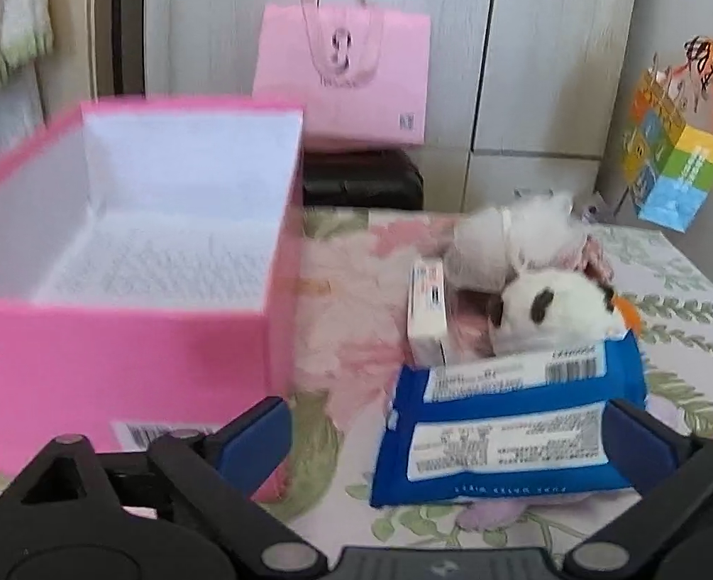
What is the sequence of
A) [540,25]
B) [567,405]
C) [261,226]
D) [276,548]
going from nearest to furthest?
[276,548]
[567,405]
[261,226]
[540,25]

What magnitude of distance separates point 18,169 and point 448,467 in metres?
0.333

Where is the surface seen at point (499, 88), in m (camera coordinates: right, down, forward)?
(0.301, -0.442, 1.067)

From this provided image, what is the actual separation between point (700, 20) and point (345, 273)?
0.911 metres

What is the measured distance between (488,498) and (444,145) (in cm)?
101.2

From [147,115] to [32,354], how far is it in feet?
0.951

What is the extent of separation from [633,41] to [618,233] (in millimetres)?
824

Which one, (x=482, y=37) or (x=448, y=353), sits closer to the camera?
(x=448, y=353)

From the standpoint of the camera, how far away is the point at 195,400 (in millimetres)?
190

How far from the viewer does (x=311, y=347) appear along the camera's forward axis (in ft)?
1.094

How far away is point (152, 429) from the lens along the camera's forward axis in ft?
0.652

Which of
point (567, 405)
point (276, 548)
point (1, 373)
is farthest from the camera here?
point (567, 405)

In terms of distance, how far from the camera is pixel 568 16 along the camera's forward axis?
98.1cm

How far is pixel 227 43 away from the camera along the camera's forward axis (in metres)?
0.961

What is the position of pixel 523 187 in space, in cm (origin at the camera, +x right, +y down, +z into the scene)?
(39.8, -24.9, 121.2)

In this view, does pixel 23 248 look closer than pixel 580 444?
No

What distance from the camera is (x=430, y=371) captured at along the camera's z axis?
0.276 m

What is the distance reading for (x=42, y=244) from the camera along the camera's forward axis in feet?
1.166

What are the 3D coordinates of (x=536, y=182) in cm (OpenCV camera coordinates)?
(43.0, -26.1, 120.9)

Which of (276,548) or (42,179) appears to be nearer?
(276,548)

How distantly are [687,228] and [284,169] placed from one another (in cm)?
79.8

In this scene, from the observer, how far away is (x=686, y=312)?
383 mm

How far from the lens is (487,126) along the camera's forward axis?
1115mm
